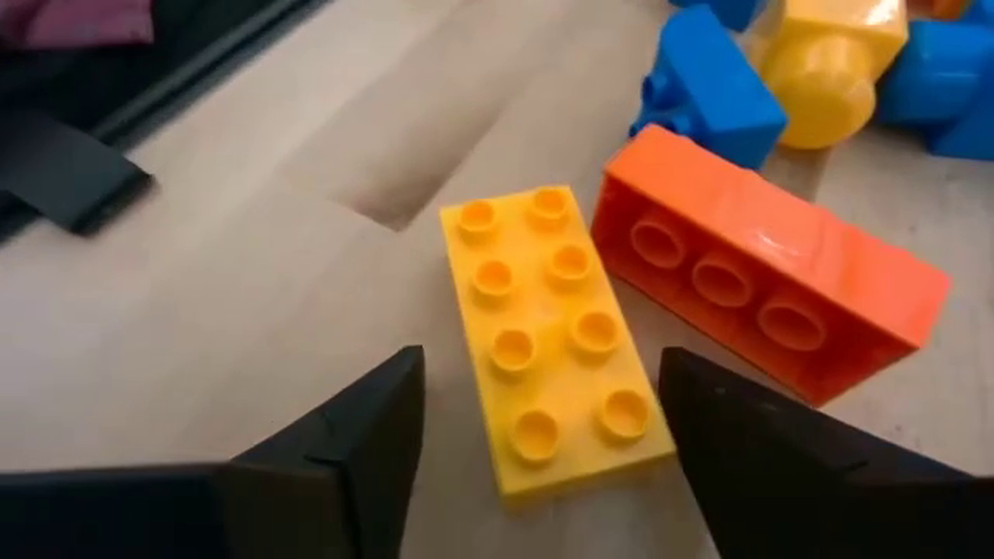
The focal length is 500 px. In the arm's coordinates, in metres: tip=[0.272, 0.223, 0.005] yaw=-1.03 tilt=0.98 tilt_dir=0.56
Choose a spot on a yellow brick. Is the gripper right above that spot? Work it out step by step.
Yellow brick: pixel (555, 340)
Spot straight below the gripper: (548, 367)
Gap right in the image ~ 0.000 m
Gap up in the image ~ 0.000 m
Image right, in the arm's axes = (cos(yaw), sin(yaw)) = (cos(-1.03), sin(-1.03)) = (0.515, -0.857)
Image up, in the arm's axes = (-sin(yaw), cos(yaw)) = (0.857, 0.515)
Move = gap right * image right + gap up * image up = 0.000 * (0.515, -0.857) + 0.000 * (0.857, 0.515) = (0.000, 0.000) m
Target = tip + move = (0.272, 0.223) + (0.000, 0.000) = (0.272, 0.223) m
Length of the move = sqrt(0.000**2 + 0.000**2) = 0.000 m
Lined up (within 0.02 m)? 0.000 < 0.02, so yes
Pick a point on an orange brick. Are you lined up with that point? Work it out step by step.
Orange brick: pixel (769, 280)
Spot straight below the gripper: (548, 367)
Gap right in the image ~ 0.042 m
Gap up in the image ~ 0.008 m
Image right, in the arm's axes = (cos(yaw), sin(yaw)) = (cos(-1.03), sin(-1.03)) = (0.515, -0.857)
Image up, in the arm's axes = (-sin(yaw), cos(yaw)) = (0.857, 0.515)
Move = gap right * image right + gap up * image up = 0.042 * (0.515, -0.857) + 0.008 * (0.857, 0.515) = (0.028, -0.032) m
Target = tip + move = (0.272, 0.223) + (0.028, -0.032) = (0.300, 0.191) m
Length of the move = sqrt(0.028**2 + (-0.032)**2) = 0.043 m
Lined up (within 0.02 m)? 0.043 >= 0.02, so no
